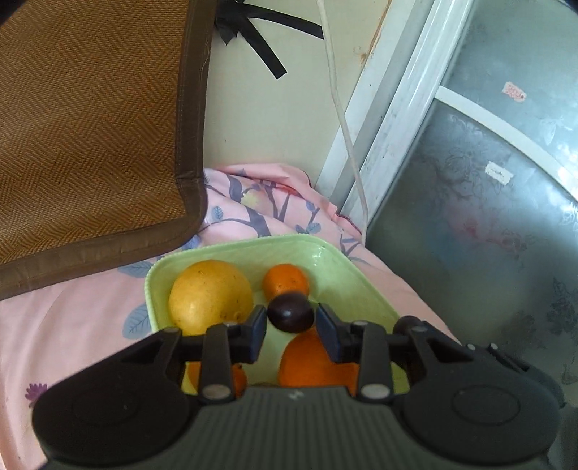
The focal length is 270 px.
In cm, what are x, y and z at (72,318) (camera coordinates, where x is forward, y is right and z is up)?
(16.2, -18.6, -5.8)

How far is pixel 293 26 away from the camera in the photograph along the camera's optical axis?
258 mm

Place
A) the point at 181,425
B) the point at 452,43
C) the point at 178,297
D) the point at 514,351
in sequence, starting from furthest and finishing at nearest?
1. the point at 514,351
2. the point at 452,43
3. the point at 178,297
4. the point at 181,425

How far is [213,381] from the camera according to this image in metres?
0.064

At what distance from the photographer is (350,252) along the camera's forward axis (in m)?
0.349

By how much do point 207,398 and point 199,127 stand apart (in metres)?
0.289

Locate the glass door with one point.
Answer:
(488, 203)

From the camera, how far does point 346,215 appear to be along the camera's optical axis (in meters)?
0.476

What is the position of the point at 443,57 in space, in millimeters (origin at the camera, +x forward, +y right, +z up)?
(271, 214, 276)

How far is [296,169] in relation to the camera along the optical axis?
0.416 metres

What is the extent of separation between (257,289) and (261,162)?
8.96 inches

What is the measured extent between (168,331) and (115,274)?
0.573 feet

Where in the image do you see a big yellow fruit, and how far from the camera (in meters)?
(210,297), 0.159 meters

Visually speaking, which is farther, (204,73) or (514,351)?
(514,351)

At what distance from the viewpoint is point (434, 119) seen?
32.7 cm

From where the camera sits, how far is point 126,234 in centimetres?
24.5

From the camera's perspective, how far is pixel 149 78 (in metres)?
0.196

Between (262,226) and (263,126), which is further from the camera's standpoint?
(263,126)

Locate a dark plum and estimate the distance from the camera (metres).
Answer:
(290,313), 0.145 metres

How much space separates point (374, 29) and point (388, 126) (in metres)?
0.179

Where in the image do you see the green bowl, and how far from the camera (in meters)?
[347,275], 0.242 meters
